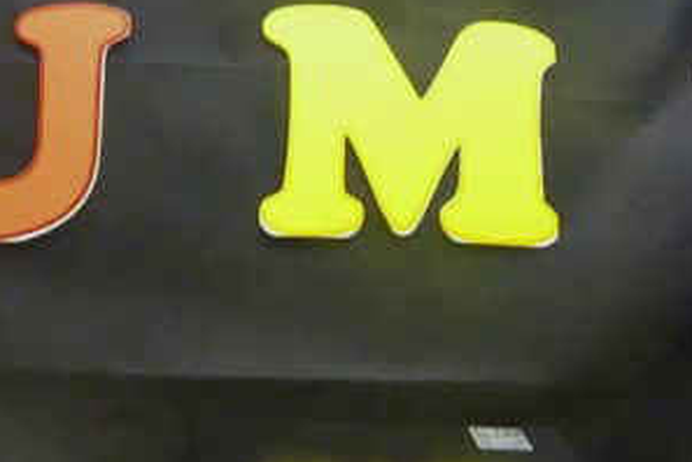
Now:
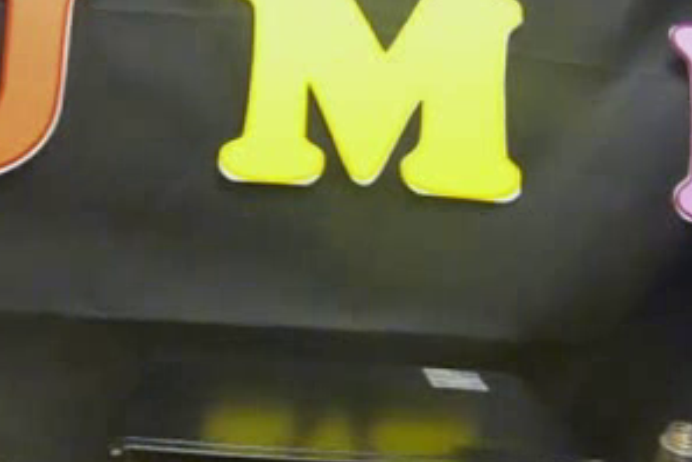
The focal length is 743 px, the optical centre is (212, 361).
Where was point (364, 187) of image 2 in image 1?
[404, 238]
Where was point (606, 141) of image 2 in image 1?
[642, 179]
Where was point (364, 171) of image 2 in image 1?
[403, 221]
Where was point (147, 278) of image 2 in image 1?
[192, 333]
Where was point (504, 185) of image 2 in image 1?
[542, 230]
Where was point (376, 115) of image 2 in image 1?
[413, 163]
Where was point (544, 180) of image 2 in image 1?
[580, 222]
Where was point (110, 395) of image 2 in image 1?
[160, 456]
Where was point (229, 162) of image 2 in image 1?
[269, 216]
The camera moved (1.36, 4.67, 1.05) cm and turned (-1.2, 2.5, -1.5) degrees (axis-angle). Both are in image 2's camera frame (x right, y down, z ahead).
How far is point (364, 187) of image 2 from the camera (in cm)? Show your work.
Match in image 1: (404, 238)
Lens distortion: too large to triangulate
Depth ≈ 74.2 cm
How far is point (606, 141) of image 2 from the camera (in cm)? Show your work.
Match in image 1: (642, 179)
Lens distortion: too large to triangulate
Depth ≈ 71.8 cm
